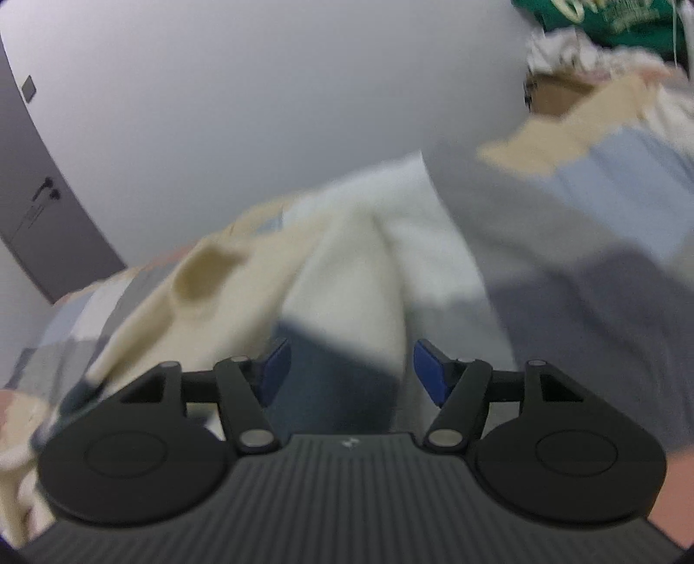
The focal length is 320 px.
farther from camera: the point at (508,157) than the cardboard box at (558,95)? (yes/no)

no

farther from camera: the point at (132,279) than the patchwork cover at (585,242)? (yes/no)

yes

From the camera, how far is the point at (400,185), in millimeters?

approx. 298 mm

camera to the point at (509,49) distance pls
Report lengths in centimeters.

approx. 65.8 cm

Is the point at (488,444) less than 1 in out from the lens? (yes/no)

no

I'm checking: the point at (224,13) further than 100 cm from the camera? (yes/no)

no

